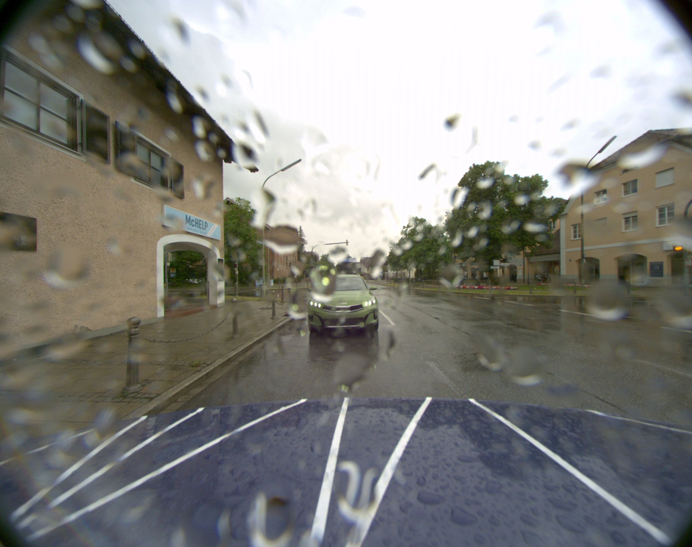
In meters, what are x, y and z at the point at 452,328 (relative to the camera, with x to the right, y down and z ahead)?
(2.99, 1.49, 6.89)

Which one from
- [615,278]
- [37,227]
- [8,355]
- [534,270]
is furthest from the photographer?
[534,270]

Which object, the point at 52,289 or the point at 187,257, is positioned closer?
the point at 52,289

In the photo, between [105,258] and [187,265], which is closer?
[105,258]

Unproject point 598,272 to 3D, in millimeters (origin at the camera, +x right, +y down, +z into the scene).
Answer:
(27106, -431, 26255)

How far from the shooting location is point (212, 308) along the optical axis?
397 inches

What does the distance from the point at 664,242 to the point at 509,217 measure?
10.8m

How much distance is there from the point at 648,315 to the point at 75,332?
34028 millimetres

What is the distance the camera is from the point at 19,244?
4.22 m

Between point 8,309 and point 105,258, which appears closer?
point 8,309

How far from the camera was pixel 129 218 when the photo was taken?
247 inches

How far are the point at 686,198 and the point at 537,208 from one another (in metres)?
8.86

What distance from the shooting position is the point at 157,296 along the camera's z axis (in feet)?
23.3

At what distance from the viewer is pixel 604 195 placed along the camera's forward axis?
83.5 ft

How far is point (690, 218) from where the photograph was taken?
17.6m

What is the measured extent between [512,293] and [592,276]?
54.6 feet

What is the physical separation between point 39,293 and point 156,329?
8.70 ft

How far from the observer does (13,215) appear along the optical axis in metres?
4.14

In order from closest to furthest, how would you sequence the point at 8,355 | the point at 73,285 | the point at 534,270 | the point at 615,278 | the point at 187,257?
the point at 8,355
the point at 73,285
the point at 615,278
the point at 187,257
the point at 534,270

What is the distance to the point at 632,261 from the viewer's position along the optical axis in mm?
22932

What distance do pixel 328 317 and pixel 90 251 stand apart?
5.43m

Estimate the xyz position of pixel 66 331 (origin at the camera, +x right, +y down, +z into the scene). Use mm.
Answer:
(-5652, 1105, 4898)

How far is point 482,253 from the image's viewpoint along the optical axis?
81.5 ft
